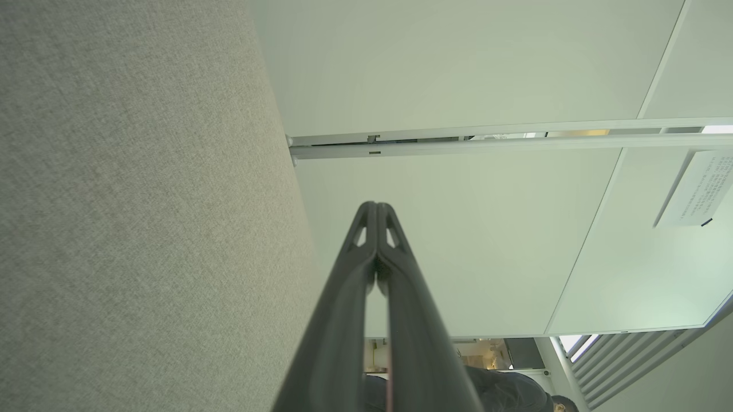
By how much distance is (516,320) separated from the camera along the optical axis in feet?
3.80

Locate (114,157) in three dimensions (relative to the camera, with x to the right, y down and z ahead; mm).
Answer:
(-143, -22, 154)

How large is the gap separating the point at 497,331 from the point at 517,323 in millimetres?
94

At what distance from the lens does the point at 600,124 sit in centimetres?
68.4

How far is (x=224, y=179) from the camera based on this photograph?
25.5 centimetres

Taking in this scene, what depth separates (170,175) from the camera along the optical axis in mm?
193

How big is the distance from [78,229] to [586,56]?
2.836 ft

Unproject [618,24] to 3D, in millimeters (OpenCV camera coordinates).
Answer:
(543, -367, 565)

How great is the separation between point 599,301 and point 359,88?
3.968 ft

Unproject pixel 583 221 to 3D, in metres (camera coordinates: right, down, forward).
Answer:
(0.684, 0.083, 0.856)

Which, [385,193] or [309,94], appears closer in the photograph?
[309,94]

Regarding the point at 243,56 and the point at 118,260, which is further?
the point at 243,56

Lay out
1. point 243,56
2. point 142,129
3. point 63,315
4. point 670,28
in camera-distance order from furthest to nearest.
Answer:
point 670,28
point 243,56
point 142,129
point 63,315

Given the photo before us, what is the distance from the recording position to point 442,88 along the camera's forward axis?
2.258ft

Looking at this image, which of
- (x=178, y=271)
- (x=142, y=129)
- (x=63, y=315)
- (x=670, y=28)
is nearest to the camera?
(x=63, y=315)

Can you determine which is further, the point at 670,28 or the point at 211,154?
the point at 670,28

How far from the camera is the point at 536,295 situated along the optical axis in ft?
3.50

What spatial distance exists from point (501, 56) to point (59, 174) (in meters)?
0.75

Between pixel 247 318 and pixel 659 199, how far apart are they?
112.1cm

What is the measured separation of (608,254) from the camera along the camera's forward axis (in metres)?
0.92

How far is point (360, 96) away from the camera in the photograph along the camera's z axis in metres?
0.73

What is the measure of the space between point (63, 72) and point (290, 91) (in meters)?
0.65

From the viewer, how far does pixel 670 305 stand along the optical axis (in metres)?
1.04
